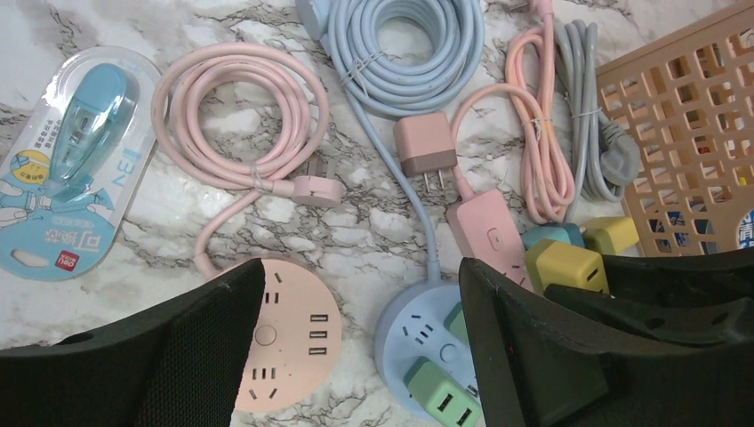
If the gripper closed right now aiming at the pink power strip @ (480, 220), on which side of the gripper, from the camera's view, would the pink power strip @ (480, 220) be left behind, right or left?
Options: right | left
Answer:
right
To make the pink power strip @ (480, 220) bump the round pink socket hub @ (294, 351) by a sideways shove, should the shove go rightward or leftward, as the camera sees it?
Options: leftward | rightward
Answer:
leftward
